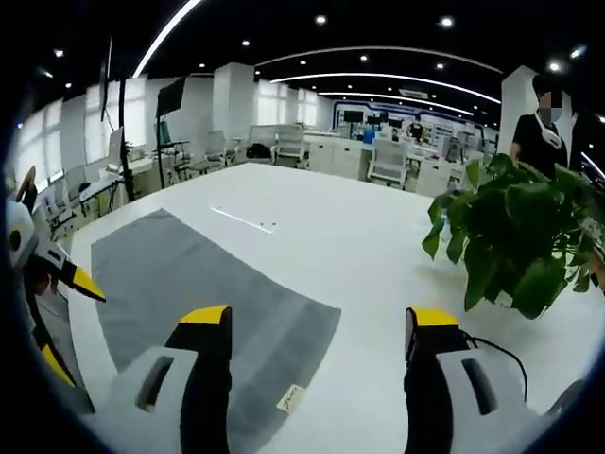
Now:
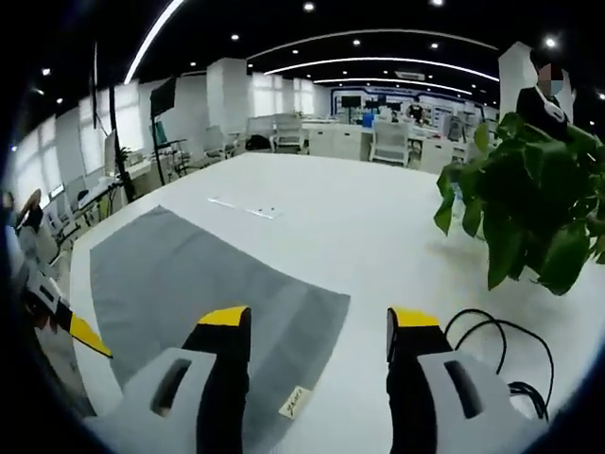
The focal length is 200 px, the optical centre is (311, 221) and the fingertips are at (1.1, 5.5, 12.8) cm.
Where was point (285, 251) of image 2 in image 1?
[285, 265]
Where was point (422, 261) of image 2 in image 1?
[408, 282]
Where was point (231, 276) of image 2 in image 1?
[236, 287]
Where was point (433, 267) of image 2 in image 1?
[419, 288]
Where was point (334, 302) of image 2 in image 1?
[327, 314]
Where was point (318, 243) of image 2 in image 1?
[315, 260]
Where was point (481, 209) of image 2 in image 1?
[465, 239]
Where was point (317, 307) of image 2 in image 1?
[312, 318]
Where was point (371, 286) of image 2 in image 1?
[360, 301]
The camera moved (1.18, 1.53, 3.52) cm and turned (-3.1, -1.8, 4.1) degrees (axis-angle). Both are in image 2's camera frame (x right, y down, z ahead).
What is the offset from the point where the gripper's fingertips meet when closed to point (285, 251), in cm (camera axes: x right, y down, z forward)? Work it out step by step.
Same point in image 1: (285, 265)
Lens distortion: small
Corrected for the turn = (285, 265) rotated by (3.1, 1.8, -4.1) degrees = (294, 255)
Shift in x = 294 - 285 = 9 px, too small to triangulate
Estimated depth ~ 35.6 cm
Right of the camera = (x - centre x) * depth / focal length = (285 - 311) * 35.6 / 200 = -4.6 cm
Down from the camera = (y - centre y) * depth / focal length = (251 - 221) * 35.6 / 200 = 5.3 cm
From the fingertips = (right, down, depth) - fingertips = (-4.6, 5.3, 35.6) - (1.1, 5.5, 12.8) = (-5.7, -0.2, 22.8) cm
If I closed now, would that point be between the fingertips? no
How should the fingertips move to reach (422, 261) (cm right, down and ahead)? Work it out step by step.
Same point in image 1: (408, 282)
Lens distortion: too large to triangulate
Estimated depth ~ 31.0 cm
Right of the camera ~ 19.6 cm
Down from the camera ~ 7.0 cm
From the fingertips = (right, down, depth) - fingertips = (19.6, 7.0, 31.0) - (1.1, 5.5, 12.8) = (18.5, 1.5, 18.2) cm
If I closed now, would that point be between the fingertips? no
